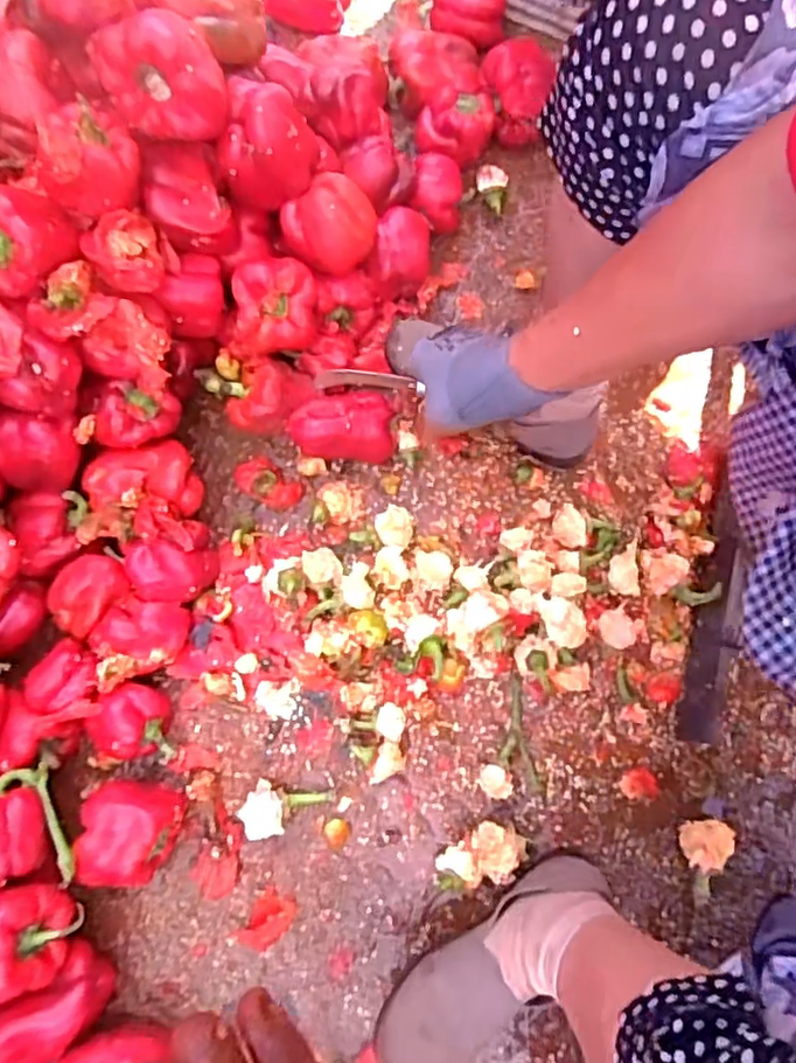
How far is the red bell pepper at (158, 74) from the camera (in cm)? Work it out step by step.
Opposite edges: (134, 14), (209, 141)
Real size ≈ 12.1 cm
Size in pixels = √((209 − 134)² + (141 − 14)²) = 147 px
Focal length ≈ 690 px
Depth = focal length × real size / size in pixels = 690 × 12.1 / 147 = 56.8 cm
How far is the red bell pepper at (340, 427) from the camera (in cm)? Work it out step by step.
Opposite edges: (285, 426), (394, 435)
Real size ≈ 11.4 cm
Size in pixels = √((394 − 285)² + (435 − 426)²) = 109 px
Depth = focal length × real size / size in pixels = 690 × 11.4 / 109 = 72.2 cm
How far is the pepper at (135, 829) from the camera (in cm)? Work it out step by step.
Opposite edges: (77, 835), (178, 834)
Real size ≈ 9.2 cm
Size in pixels = √((178 − 77)² + (835 − 834)²) = 101 px
Depth = focal length × real size / size in pixels = 690 × 9.2 / 101 = 62.9 cm
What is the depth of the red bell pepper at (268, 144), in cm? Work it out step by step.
Opposite edges: (266, 81), (266, 212)
Real size ≈ 12.0 cm
Size in pixels = 212 − 81 = 131 px
Depth = focal length × real size / size in pixels = 690 × 12.0 / 131 = 63.2 cm
